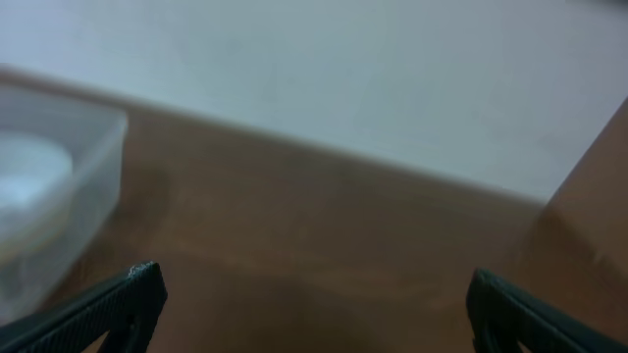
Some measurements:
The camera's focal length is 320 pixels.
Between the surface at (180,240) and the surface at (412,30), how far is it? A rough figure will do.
Around 18 inches, point to point.
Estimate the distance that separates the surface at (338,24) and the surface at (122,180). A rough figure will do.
approx 15 inches
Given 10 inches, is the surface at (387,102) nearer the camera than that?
no
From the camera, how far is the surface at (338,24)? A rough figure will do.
The depth is 20 inches.
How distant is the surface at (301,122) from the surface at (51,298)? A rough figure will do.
Somewhere around 17 inches.
